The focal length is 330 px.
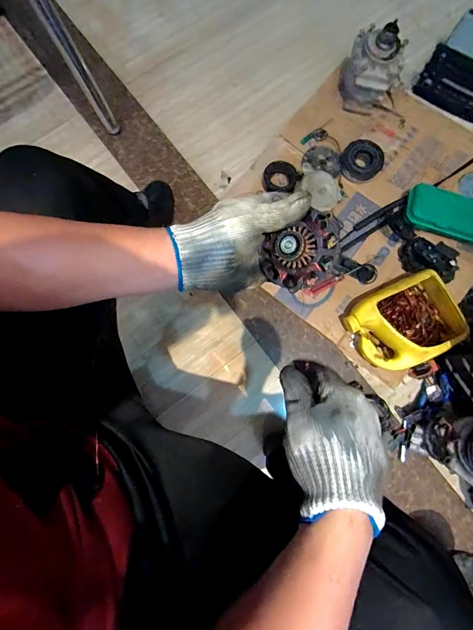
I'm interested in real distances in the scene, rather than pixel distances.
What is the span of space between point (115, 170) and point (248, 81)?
18.67 inches

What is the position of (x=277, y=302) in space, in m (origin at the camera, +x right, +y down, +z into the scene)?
(0.106, -0.032, 0.850)

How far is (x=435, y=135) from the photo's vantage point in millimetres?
906

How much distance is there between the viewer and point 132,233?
302 millimetres

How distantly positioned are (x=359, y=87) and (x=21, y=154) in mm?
846

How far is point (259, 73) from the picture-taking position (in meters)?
0.97

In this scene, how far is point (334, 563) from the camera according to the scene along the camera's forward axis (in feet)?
0.73

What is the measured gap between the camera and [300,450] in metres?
0.25

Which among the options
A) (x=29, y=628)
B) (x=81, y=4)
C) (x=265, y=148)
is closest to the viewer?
(x=29, y=628)

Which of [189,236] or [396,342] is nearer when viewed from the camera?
[189,236]

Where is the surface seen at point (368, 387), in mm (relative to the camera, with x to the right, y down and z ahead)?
(319, 176, 795)

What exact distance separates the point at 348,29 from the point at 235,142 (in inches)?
18.78

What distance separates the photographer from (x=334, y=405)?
26.3 centimetres

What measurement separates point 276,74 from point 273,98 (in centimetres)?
8.3

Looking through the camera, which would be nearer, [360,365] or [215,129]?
[360,365]

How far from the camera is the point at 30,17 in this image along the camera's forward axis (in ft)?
3.01

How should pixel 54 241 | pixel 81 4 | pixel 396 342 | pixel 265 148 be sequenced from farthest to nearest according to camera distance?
1. pixel 81 4
2. pixel 265 148
3. pixel 396 342
4. pixel 54 241

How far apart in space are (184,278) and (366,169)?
2.529 ft

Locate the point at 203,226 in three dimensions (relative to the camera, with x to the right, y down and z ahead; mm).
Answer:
(-30, -80, 295)

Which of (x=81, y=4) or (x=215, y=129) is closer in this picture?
(x=215, y=129)

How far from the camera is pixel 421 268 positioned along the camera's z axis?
2.579 ft

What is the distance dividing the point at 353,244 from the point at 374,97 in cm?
43.0

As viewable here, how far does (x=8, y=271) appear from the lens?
28.5cm
